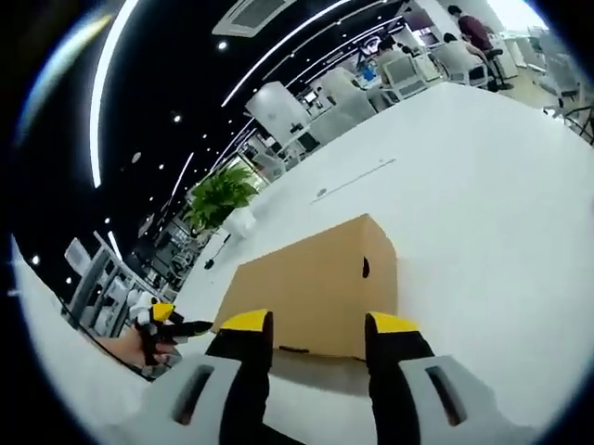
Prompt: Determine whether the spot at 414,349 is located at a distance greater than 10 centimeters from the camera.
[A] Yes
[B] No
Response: B

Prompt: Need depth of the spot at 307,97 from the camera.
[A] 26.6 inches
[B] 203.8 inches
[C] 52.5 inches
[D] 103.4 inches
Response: B

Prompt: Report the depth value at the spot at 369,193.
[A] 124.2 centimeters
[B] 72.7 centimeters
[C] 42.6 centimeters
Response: C

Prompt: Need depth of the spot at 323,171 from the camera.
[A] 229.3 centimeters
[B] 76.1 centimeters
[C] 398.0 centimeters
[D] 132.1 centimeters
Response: B

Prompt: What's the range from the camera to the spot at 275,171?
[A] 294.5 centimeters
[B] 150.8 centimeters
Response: A

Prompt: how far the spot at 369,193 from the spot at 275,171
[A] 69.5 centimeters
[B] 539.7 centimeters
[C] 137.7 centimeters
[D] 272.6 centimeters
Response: D

